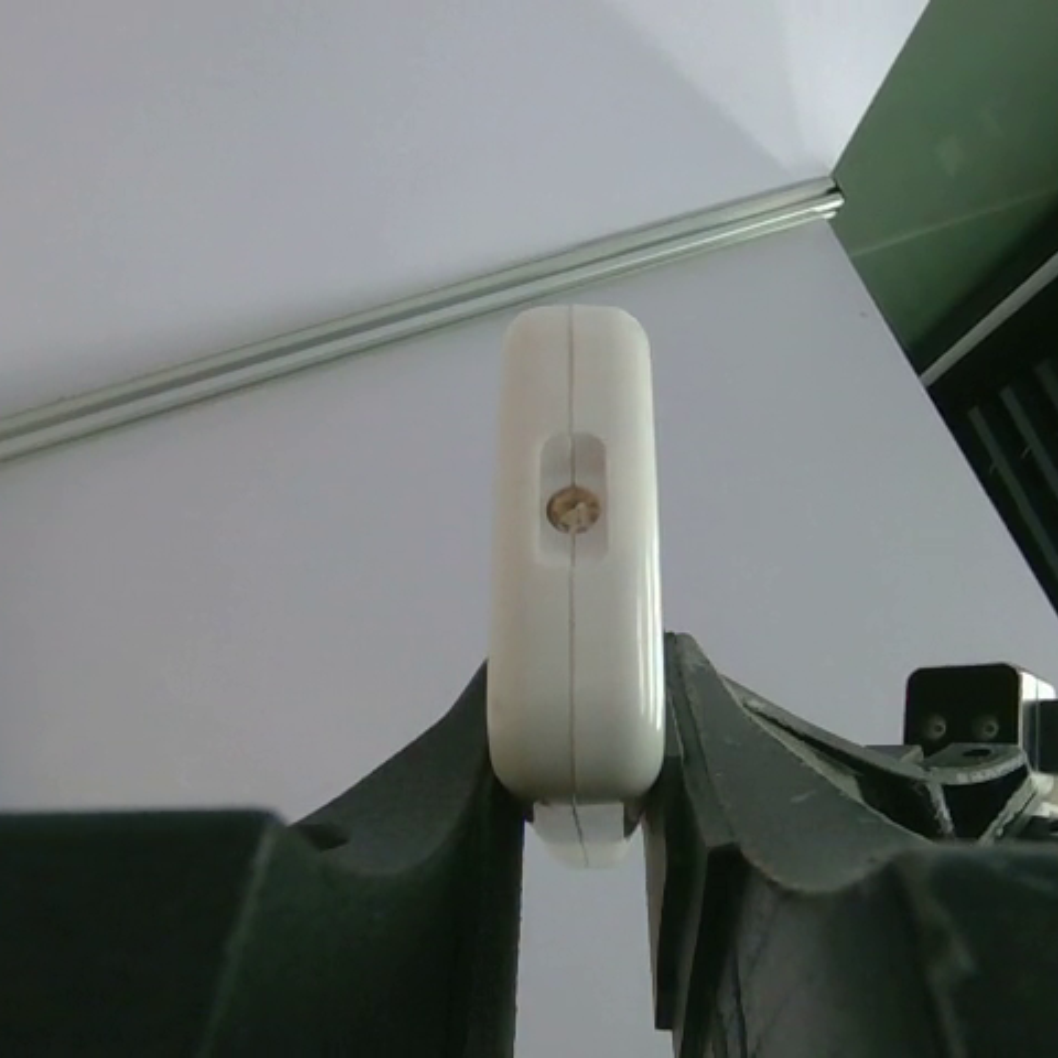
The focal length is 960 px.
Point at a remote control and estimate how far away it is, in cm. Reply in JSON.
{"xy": [580, 554], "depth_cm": 9.2}
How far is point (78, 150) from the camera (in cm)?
56.4
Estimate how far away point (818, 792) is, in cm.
9.4
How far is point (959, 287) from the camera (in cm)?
211.5
